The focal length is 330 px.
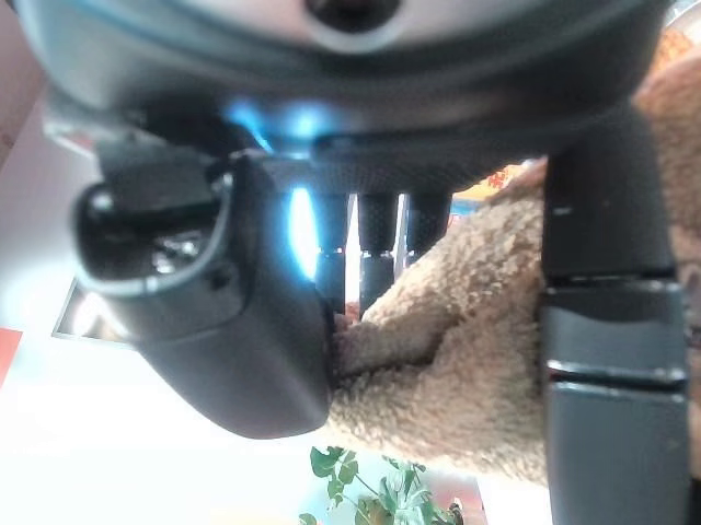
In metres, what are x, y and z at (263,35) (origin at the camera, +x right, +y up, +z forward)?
(-0.011, 0.030, 0.041)

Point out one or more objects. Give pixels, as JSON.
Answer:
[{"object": "cloth", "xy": [460, 362]}]

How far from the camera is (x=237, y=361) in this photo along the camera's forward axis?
0.064 meters

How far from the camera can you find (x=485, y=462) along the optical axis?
0.083 metres

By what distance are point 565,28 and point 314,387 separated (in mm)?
81

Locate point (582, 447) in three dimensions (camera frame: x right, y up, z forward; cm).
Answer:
(4.2, -3.2, 6.0)

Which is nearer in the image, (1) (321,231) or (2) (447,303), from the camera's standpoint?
(2) (447,303)

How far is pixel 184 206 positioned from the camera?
0.051 meters

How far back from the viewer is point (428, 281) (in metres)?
0.087

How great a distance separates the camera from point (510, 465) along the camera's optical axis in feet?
0.268

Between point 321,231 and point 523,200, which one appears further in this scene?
point 321,231

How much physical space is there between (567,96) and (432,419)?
72mm

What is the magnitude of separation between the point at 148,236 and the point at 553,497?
0.090 meters

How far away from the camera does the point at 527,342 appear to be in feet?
0.242

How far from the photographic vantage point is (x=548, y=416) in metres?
0.064

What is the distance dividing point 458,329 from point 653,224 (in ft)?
0.139

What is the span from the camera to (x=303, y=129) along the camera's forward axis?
52 mm
